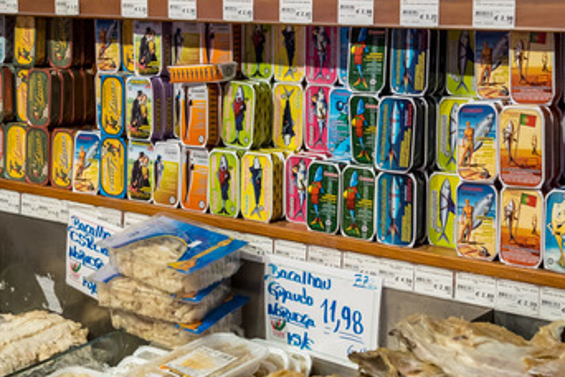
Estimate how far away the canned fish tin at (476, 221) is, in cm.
312.1
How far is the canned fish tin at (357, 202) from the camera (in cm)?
333.6
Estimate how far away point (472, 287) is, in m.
3.098
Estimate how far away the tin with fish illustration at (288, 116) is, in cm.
357.0
